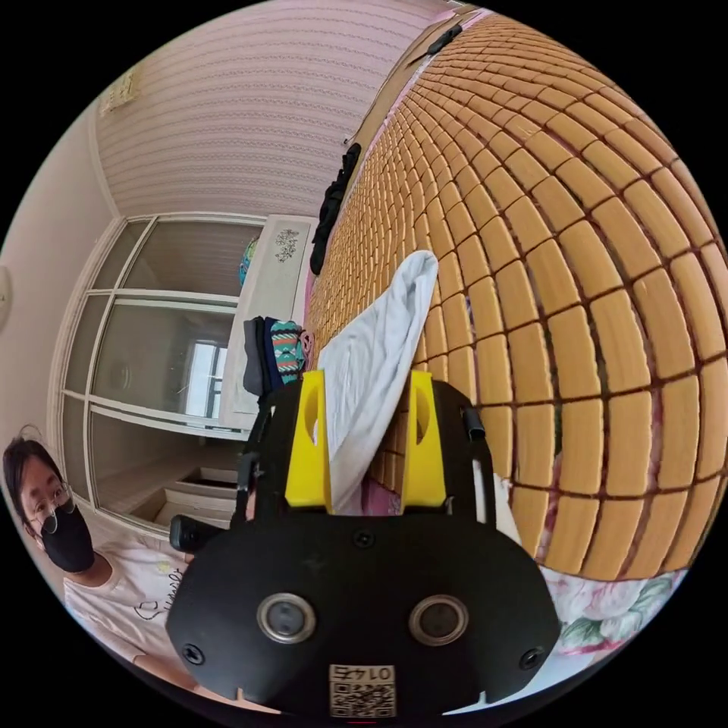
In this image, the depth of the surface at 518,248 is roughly 88 mm.
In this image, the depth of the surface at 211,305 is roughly 1385 mm.
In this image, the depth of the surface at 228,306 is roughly 1436 mm.
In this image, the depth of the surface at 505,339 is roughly 99 mm.
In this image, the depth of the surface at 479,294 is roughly 117 mm.
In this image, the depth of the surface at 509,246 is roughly 94 mm.
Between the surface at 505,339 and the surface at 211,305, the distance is 1855 mm.
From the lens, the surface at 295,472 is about 66 mm away.
